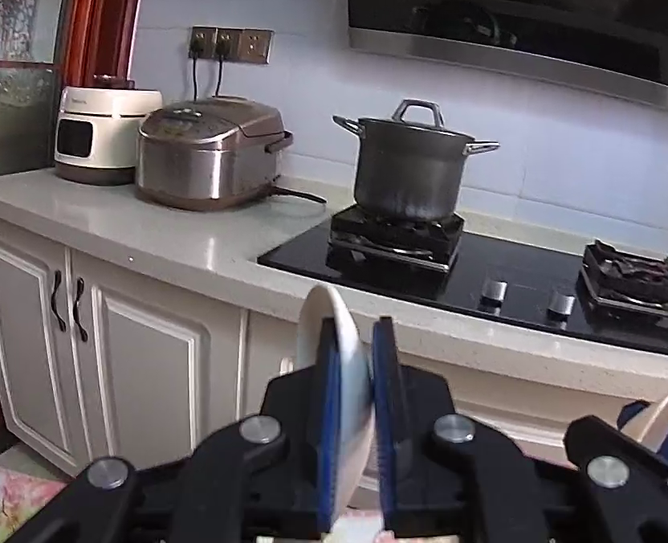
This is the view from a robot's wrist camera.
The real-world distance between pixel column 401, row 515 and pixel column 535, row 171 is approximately 111 centimeters.
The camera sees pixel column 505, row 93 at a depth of 102 centimeters.
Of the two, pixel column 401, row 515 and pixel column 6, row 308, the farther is pixel column 6, row 308.
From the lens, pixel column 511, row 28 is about 86 centimeters away.
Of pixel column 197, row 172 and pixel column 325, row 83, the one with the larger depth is pixel column 325, row 83.
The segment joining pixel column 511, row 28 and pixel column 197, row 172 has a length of 69 centimeters.
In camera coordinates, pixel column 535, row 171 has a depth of 105 centimeters.
